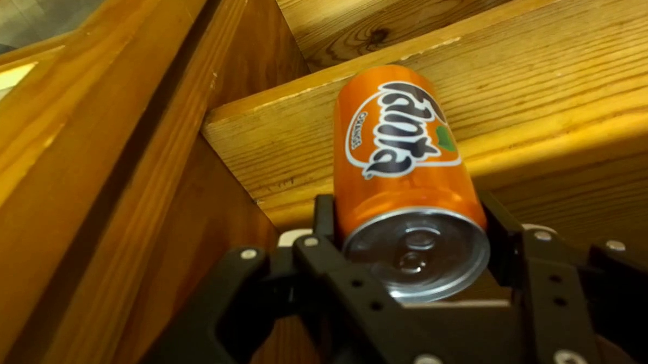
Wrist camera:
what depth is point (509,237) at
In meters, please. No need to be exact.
Approximately 0.13 meters

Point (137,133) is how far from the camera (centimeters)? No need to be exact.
Approximately 18 centimeters

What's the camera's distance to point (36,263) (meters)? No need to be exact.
Approximately 0.12 meters

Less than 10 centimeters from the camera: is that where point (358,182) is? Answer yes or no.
No

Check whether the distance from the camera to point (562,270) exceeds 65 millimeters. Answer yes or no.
Yes

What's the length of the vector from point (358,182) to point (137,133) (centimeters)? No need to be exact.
Approximately 10 centimeters

